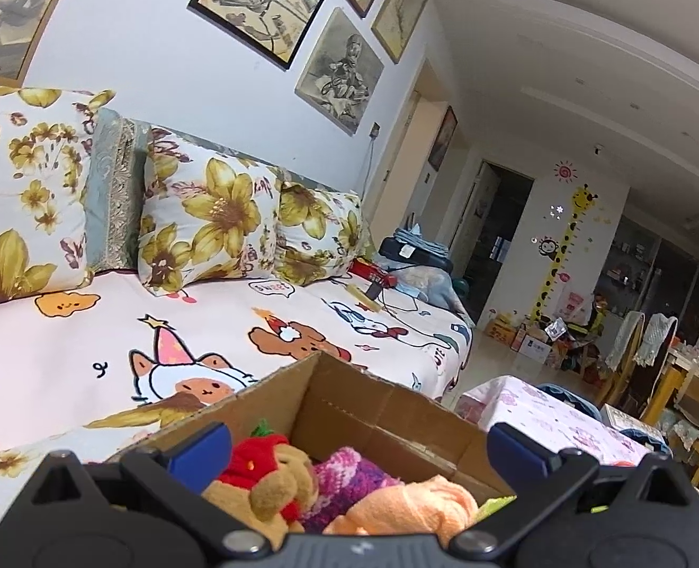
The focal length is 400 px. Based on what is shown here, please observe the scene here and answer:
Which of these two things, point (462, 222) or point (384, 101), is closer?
point (384, 101)

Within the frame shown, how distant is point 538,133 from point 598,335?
2.144m

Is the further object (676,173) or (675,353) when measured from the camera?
(676,173)

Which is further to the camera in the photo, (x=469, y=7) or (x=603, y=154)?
(x=603, y=154)

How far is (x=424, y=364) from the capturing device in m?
1.053

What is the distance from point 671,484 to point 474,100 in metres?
3.901

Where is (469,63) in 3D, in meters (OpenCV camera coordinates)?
(0.909, -1.757, 2.665)

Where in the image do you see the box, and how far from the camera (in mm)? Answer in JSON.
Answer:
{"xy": [385, 417], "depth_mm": 284}

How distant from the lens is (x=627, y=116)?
87.92 inches

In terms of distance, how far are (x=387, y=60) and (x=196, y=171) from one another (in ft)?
4.744

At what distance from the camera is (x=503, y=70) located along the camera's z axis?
8.458 feet

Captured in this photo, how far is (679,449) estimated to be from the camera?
56.38 inches

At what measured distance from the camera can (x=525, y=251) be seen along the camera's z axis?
12.688 ft

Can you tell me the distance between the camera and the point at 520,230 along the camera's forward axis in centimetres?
388.8

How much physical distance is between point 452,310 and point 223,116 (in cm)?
129.0

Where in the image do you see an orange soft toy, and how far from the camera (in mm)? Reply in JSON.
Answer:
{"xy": [406, 510], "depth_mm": 179}

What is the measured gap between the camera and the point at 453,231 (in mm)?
4219

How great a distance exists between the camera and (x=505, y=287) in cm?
394.6

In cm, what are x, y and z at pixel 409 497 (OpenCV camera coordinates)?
(3.1, 11.2, 18.5)
